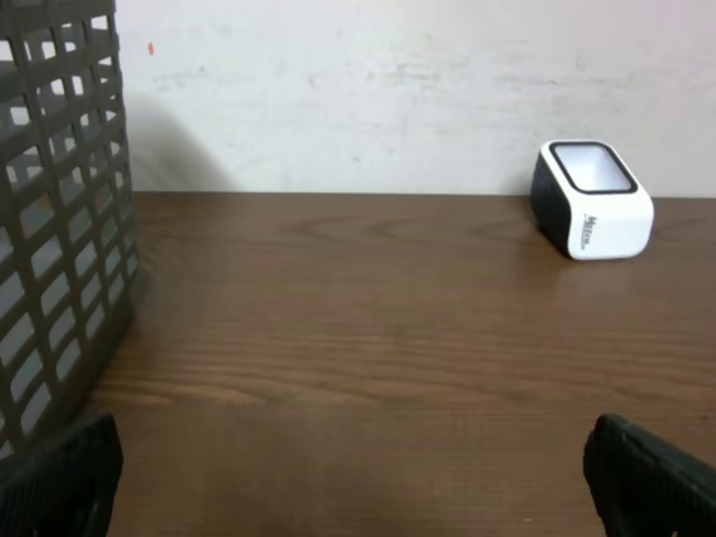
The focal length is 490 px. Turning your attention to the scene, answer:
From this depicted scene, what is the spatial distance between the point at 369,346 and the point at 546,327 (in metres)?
0.149

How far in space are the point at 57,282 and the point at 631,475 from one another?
0.266 m

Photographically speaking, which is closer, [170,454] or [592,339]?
[170,454]

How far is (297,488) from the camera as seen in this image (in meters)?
0.268

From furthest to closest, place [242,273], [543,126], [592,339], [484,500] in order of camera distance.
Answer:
[543,126]
[242,273]
[592,339]
[484,500]

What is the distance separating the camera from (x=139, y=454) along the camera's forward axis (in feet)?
0.930

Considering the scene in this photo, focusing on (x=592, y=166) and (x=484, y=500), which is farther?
(x=592, y=166)

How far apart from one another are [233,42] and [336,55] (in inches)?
4.46

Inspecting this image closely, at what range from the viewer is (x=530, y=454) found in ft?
0.957

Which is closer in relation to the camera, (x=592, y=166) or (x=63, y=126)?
(x=63, y=126)

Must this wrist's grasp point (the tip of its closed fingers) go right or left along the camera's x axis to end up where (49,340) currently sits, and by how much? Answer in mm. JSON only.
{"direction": "left", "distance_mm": 159}

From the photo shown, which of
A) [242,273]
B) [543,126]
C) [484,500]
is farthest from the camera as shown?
[543,126]

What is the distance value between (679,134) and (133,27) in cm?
65.0

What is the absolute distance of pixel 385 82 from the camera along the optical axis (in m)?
0.554

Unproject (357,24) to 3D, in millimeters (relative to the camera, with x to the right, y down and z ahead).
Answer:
(-1, -263, 521)

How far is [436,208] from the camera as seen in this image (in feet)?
1.942

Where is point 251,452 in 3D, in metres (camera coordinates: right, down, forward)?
(-0.063, 0.110, 0.287)

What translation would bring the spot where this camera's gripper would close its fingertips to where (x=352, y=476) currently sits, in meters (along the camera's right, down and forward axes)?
(-0.001, 0.085, 0.180)

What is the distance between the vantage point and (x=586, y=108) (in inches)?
22.65

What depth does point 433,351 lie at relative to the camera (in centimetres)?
36.8

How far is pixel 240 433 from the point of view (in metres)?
0.298

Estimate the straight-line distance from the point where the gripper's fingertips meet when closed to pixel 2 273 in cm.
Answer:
18.4

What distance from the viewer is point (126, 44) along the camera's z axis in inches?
20.63

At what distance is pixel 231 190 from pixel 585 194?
16.12 inches

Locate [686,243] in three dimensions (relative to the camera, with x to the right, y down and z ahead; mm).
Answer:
(359, -27, 528)

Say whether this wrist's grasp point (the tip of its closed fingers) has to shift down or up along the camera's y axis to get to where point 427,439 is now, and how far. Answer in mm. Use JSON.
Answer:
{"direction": "down", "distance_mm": 72}

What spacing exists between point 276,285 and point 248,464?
18.7 centimetres
